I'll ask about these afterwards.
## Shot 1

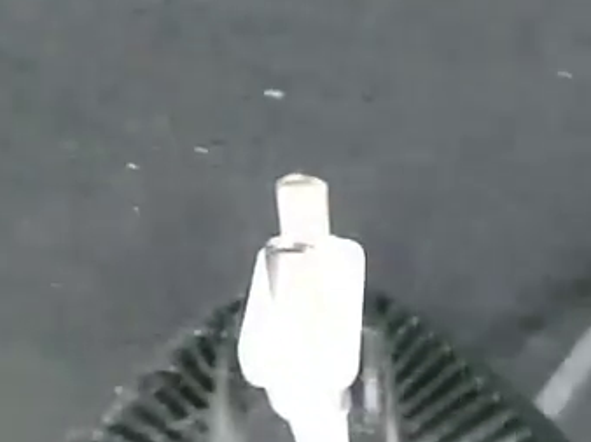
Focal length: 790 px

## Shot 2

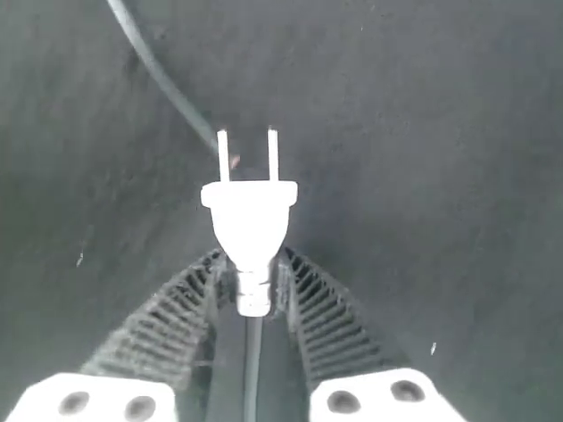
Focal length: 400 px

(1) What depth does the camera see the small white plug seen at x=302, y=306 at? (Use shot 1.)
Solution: 11.5 cm
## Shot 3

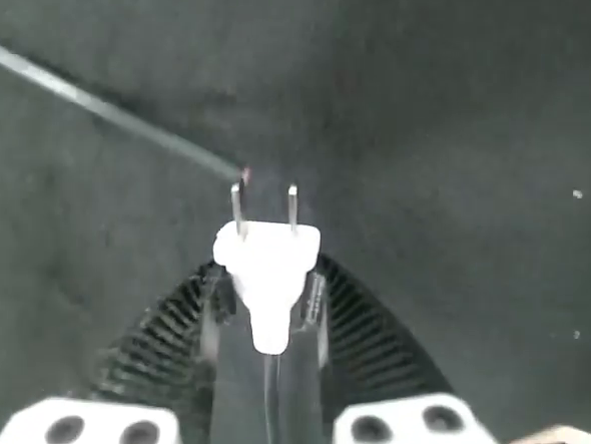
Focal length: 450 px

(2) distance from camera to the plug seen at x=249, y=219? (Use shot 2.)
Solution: 11.1 cm
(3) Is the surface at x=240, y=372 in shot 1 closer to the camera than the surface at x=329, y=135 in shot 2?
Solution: yep
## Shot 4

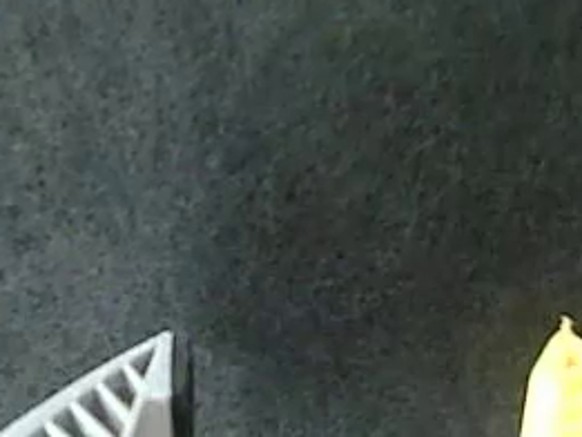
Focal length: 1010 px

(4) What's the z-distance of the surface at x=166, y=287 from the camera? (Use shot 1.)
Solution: 16.5 cm
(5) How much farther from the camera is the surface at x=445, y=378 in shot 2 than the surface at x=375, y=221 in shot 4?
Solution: 4.1 cm
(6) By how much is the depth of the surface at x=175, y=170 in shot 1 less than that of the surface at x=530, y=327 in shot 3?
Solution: 2.4 cm
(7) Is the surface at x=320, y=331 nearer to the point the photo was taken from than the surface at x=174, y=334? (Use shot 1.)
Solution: yep
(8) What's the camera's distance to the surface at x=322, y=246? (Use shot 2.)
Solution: 16.1 cm
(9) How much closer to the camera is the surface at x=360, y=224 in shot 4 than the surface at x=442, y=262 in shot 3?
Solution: 4.2 cm
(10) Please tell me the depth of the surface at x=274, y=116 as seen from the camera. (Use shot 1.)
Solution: 14.5 cm
